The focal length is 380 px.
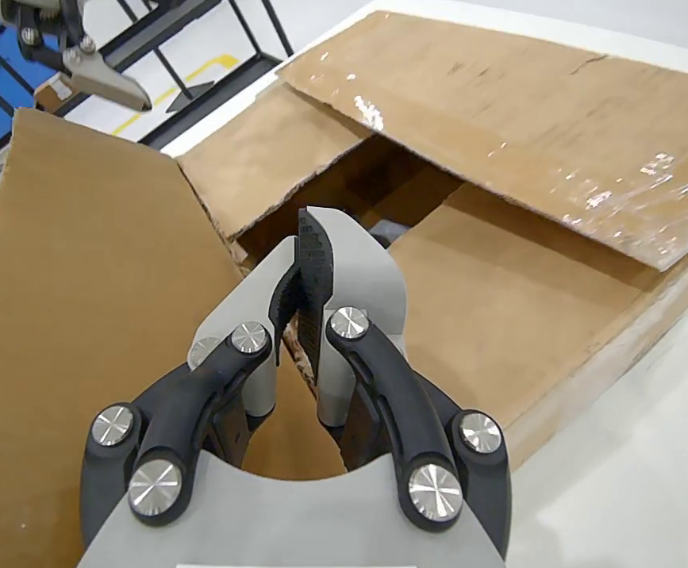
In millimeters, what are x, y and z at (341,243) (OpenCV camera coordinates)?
(-2, -10, 100)

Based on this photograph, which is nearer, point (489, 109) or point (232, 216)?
point (489, 109)

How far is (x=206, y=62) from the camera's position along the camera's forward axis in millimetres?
2408

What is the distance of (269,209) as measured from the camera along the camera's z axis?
0.840 feet

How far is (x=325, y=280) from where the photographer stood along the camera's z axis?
9.9 cm

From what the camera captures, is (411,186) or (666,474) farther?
(411,186)

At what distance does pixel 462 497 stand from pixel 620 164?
0.158 metres

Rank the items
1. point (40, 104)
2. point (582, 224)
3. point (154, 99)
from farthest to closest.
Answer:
point (154, 99) > point (40, 104) > point (582, 224)

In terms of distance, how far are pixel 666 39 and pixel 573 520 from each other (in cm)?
164.6

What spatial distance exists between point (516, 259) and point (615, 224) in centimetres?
4.5

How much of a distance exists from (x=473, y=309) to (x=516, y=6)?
198.5 cm

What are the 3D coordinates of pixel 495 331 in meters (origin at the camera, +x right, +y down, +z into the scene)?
(0.063, 0.021, 0.172)

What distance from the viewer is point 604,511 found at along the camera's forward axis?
245 mm

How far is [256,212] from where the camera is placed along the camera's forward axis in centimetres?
25.6

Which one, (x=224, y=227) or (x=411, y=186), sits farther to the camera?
(x=411, y=186)

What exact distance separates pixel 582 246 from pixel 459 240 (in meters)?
0.056

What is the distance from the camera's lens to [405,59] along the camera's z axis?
0.262m

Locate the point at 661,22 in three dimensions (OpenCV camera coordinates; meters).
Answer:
(1.127, -0.904, 1.231)

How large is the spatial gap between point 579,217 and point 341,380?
0.400ft

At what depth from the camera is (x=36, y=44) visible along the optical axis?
0.611ft

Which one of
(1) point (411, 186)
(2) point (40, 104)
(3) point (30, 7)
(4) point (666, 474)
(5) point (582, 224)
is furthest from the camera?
(2) point (40, 104)

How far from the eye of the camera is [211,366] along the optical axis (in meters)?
0.079

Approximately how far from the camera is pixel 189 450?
0.066 m
